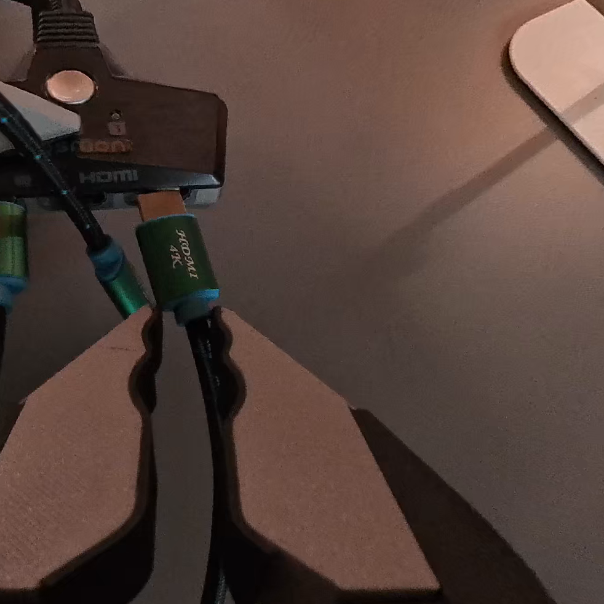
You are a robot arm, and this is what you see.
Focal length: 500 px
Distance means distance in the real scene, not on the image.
The Euclidean distance from the spot at [520, 318] to the spot at [356, 404] measures 84mm.
The depth of the spot at [136, 93] is 160mm.
The straight-line distance between the spot at [560, 274] and the spot at [581, 568] is 123mm.
The range offset of the spot at [581, 568] beyond the spot at [307, 448] is 117mm.
The depth of the spot at [560, 274] is 258mm.
Seen from the camera, the spot at [520, 318] lies at a depth of 244mm.
In this image, the depth of the spot at [257, 493] is roughly 75mm.
